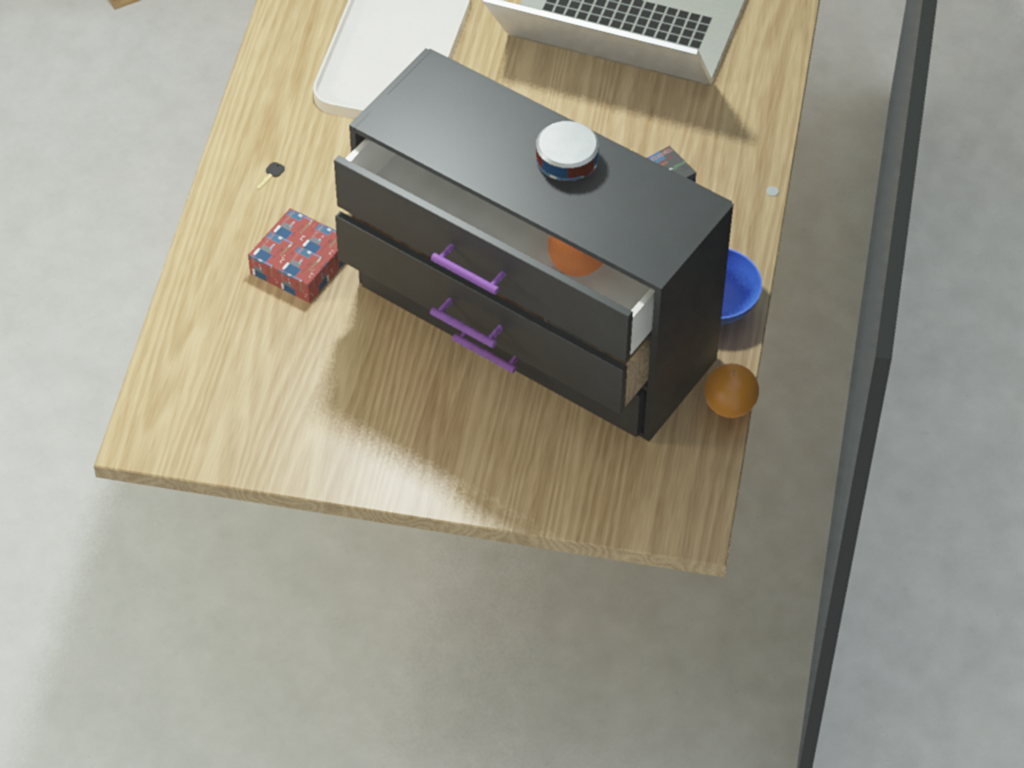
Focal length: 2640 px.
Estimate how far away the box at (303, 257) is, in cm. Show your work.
True size ≈ 11.9 cm
Opposite edges: (263, 237), (335, 273)
Apparent size = √((335 - 263)² + (273 - 237)²) = 80 px
Distance from the camera = focal length · true size / apparent size = 2640 · 11.9 / 80 = 392.7 cm
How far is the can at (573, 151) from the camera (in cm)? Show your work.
True size ≈ 8.4 cm
Opposite edges: (536, 151), (598, 151)
Apparent size = 598 - 536 = 62 px
Distance from the camera = focal length · true size / apparent size = 2640 · 8.4 / 62 = 357.7 cm
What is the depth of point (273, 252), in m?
3.893
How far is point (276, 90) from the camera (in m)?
4.152
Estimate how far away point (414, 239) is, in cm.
363.8
